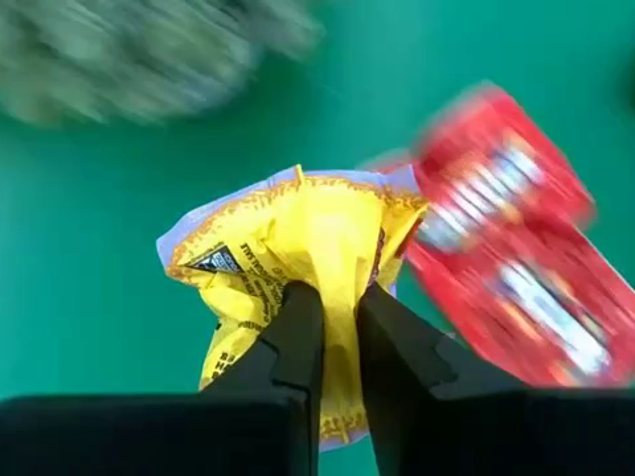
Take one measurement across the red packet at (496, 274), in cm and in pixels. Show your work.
Actual size ≈ 8.2 cm
Endpoints: (441, 310), (590, 216)
Apparent size = sqrt((590 - 441)^2 + (310 - 216)^2) = 176 px
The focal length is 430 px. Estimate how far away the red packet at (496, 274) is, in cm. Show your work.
Distance = focal length * actual size / apparent size = 430 * 8.2 / 176 = 20.0 cm
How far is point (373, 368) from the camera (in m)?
0.08
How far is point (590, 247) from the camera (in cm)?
18.8
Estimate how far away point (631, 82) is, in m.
0.20
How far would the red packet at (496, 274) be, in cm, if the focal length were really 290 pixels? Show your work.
Distance = focal length * actual size / apparent size = 290 * 8.2 / 176 = 13.5 cm
